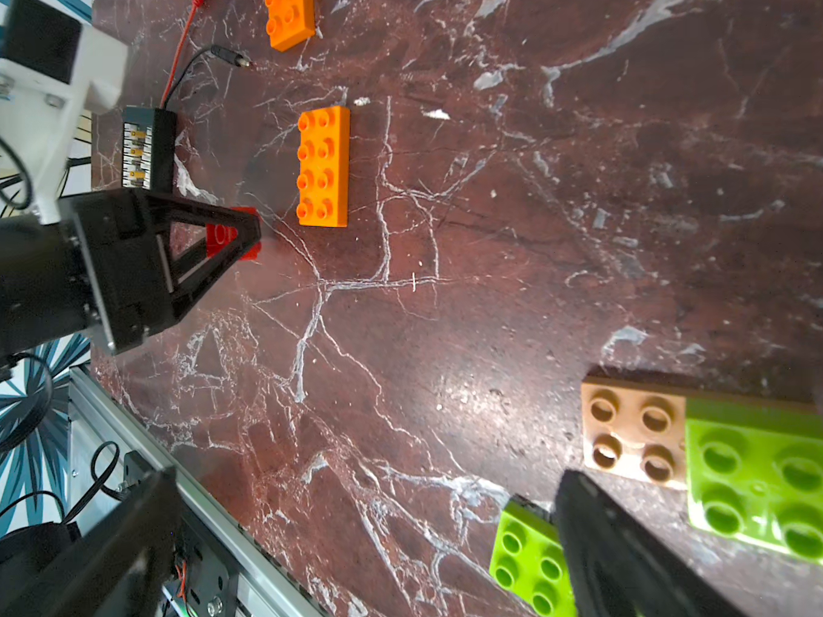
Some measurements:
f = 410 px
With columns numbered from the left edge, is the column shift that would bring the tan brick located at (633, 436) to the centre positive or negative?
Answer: negative
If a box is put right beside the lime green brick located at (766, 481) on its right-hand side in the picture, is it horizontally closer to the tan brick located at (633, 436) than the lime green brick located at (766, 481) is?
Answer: no
